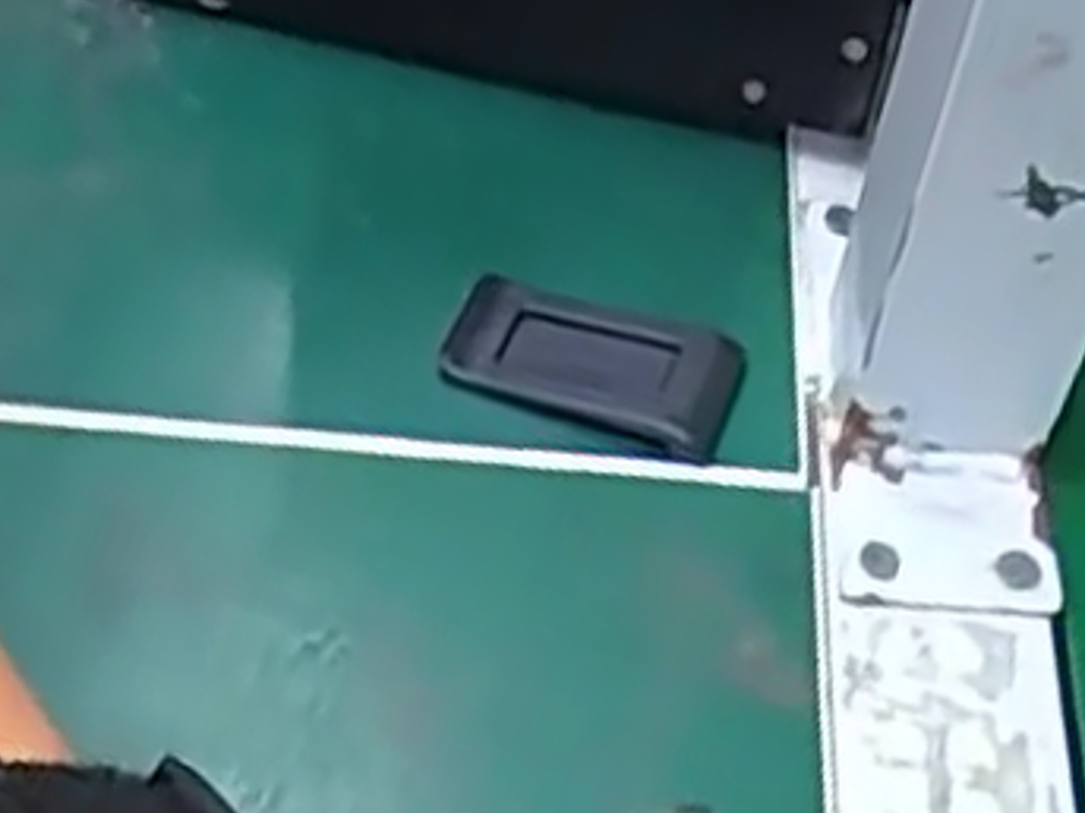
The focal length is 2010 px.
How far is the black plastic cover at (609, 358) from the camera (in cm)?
39.1
